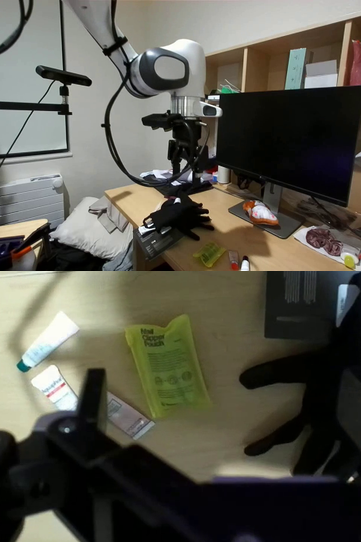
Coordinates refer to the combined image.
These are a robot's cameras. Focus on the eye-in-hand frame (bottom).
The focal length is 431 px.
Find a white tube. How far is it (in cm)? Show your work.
Position in the image: (50, 339)
Edge pixels: (16, 365), (70, 319)
Apparent size = √((70 - 16)² + (365 - 319)²) = 71 px
Physical size ≈ 7.1 cm
Distance = focal length · physical size / apparent size = 431 · 7.1 / 71 = 43.1 cm
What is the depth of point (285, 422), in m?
0.442
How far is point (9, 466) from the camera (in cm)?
10.1
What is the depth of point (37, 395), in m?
0.434
